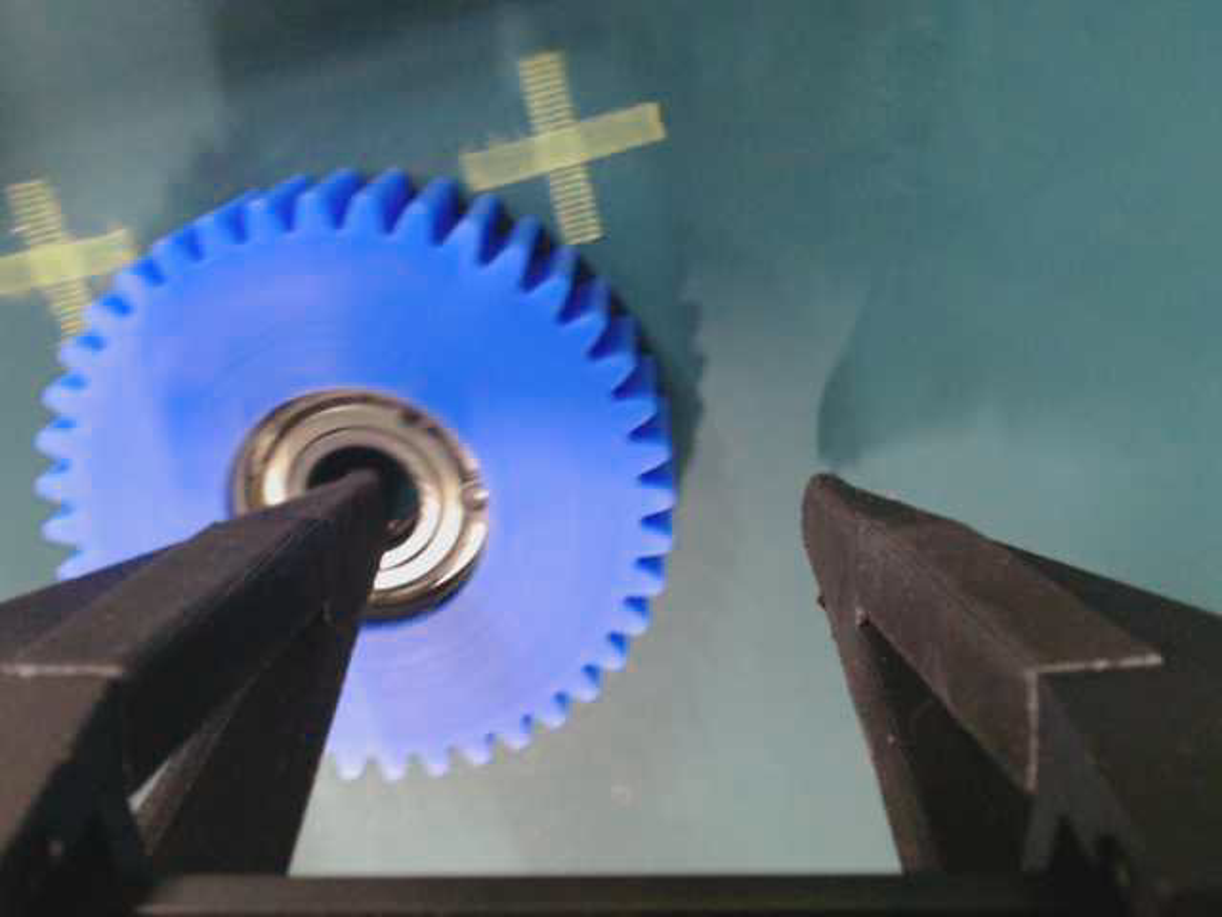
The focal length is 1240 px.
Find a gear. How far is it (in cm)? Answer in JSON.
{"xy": [516, 365], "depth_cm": 15.5}
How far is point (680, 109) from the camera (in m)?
0.16
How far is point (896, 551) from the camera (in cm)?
12.1
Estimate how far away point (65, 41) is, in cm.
16.0
